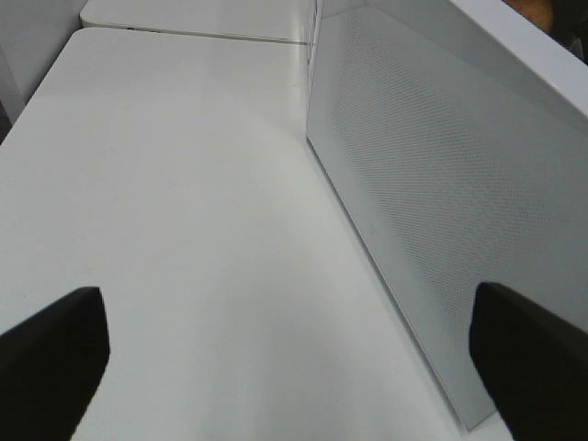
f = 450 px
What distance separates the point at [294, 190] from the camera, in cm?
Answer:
47.3 cm
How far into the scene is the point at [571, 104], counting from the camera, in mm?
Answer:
195 mm
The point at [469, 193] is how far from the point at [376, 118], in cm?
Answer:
11.6 cm
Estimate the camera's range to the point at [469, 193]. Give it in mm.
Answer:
273 mm
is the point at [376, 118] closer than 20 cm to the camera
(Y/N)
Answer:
N
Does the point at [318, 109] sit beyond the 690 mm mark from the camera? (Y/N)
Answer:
N
